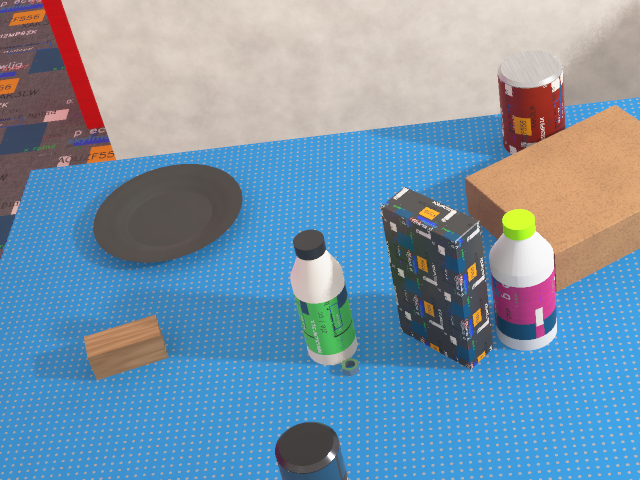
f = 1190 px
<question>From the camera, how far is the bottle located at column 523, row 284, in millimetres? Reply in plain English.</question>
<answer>Somewhere near 1121 mm.</answer>
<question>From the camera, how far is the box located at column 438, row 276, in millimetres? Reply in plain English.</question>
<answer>Somewhere near 1116 mm.</answer>
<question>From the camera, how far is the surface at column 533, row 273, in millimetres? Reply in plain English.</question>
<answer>Somewhere near 1114 mm.</answer>
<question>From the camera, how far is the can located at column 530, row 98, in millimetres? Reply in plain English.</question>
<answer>Somewhere near 1344 mm.</answer>
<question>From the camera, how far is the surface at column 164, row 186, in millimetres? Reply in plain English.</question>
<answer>Somewhere near 1475 mm.</answer>
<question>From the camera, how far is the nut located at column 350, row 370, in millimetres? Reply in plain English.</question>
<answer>Somewhere near 1187 mm.</answer>
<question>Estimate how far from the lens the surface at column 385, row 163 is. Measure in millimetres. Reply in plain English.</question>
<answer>I'd estimate 1449 mm.</answer>
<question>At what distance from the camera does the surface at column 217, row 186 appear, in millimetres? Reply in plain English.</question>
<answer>Around 1451 mm.</answer>
